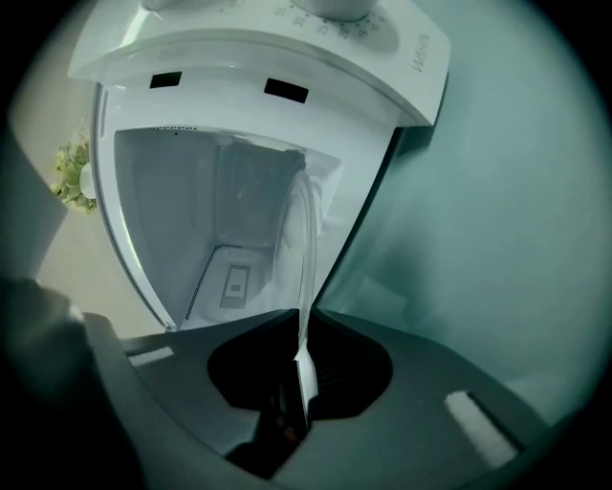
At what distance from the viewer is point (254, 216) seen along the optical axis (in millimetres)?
376

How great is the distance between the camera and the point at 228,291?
304mm

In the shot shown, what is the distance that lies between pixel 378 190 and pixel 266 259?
1.196ft

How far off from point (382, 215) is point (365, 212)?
0.020 m

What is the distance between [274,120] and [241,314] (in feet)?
1.025

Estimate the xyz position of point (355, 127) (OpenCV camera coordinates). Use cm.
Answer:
(3.8, -9.0, 9.5)

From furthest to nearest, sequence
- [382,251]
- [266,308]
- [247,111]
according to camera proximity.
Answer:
1. [266,308]
2. [382,251]
3. [247,111]

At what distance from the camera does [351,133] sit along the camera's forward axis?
3.79 inches

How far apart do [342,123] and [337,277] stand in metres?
0.151

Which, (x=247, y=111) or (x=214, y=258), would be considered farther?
(x=214, y=258)

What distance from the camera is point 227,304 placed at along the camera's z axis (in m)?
0.273

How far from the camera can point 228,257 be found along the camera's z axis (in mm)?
375

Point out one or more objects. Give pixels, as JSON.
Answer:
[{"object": "microwave", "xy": [221, 57]}]

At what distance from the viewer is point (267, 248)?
0.443 metres

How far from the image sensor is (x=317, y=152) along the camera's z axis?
4.07 inches

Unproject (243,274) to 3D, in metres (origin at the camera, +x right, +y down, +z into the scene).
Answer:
(-0.170, 0.089, 0.363)

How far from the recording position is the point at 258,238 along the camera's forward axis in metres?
0.425

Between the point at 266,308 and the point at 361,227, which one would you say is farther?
the point at 266,308
